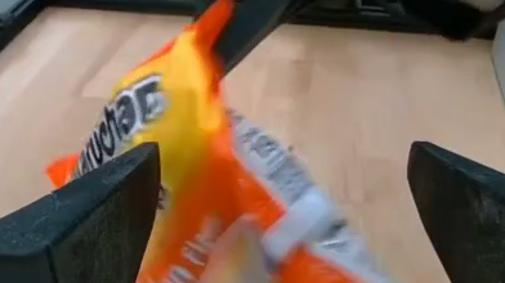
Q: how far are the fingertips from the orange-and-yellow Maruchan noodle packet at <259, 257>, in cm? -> 2.4 cm.
